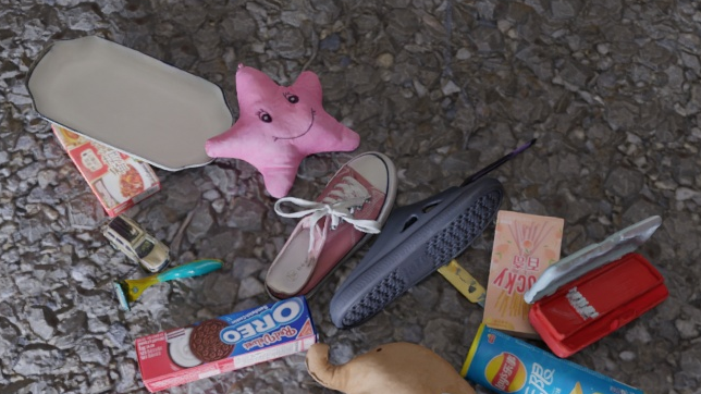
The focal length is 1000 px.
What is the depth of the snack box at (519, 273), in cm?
124.1
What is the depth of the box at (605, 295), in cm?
119.2
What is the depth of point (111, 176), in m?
1.278
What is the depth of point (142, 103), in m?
1.277
